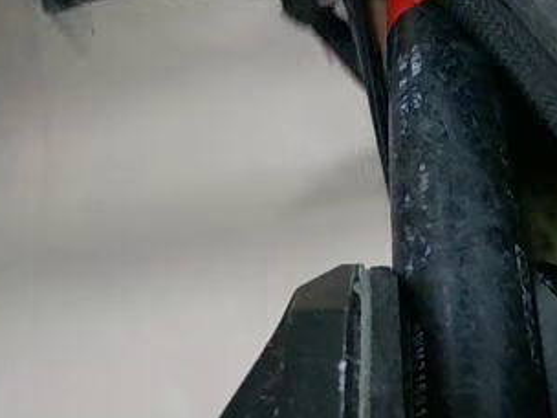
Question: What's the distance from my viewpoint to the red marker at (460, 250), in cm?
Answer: 8.6cm

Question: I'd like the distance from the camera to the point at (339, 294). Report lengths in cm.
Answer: 8.2cm

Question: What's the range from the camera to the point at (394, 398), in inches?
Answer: 2.6in

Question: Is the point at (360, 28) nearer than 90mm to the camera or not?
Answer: No

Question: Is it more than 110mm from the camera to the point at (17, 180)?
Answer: Yes

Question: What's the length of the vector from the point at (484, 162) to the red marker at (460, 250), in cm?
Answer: 1.6cm

